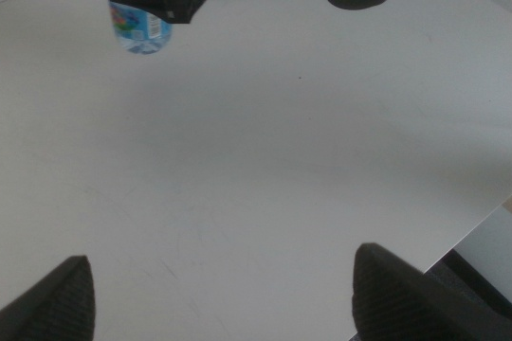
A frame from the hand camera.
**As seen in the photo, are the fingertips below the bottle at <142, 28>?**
Yes.

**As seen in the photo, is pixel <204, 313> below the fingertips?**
Yes.

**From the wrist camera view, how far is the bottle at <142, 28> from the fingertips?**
Roughly 34.5 cm.

